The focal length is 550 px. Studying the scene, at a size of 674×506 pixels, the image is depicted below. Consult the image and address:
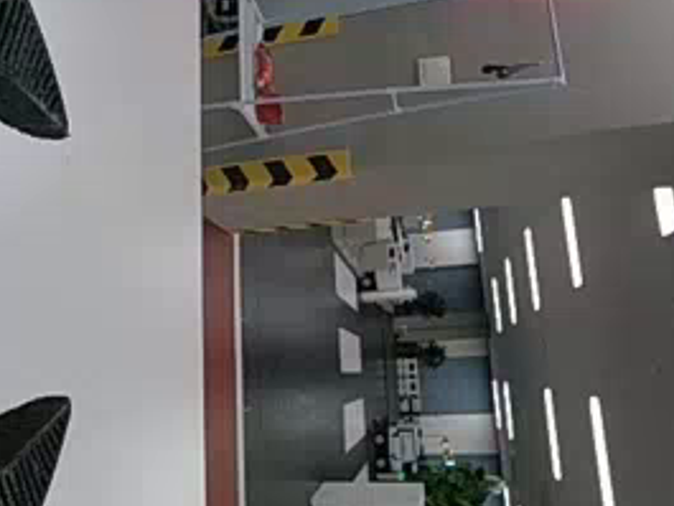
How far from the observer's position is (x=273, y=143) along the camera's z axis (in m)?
2.31

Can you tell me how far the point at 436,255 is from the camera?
37.006ft

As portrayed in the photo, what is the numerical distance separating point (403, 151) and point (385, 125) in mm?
132

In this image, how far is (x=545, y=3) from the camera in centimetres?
226.2

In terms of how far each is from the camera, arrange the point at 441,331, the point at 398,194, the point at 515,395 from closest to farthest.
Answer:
the point at 398,194
the point at 515,395
the point at 441,331

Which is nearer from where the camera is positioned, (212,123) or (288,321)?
(212,123)

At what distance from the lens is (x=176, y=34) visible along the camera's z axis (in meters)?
0.60

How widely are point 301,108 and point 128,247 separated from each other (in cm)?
196.5

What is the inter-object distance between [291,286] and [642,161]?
9.209 feet

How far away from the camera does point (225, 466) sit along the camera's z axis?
9.131ft

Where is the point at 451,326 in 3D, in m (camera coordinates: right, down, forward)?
(2.189, 1.441, 10.993)

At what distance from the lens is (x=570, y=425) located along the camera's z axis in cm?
716.3

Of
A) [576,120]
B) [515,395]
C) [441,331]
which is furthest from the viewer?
[441,331]

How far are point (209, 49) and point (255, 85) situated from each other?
50.2cm

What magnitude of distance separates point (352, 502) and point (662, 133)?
3.59 m

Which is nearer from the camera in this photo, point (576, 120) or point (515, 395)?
point (576, 120)

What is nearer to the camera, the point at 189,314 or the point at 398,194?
the point at 189,314

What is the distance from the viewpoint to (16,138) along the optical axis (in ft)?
1.12

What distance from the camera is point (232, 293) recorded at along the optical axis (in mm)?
3130

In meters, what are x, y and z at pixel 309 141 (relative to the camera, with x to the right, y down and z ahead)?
(-0.122, -0.463, 2.299)

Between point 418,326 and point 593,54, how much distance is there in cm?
922.3

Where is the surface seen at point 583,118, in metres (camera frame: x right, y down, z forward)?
(0.896, -0.494, 2.124)

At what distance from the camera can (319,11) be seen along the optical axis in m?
2.45
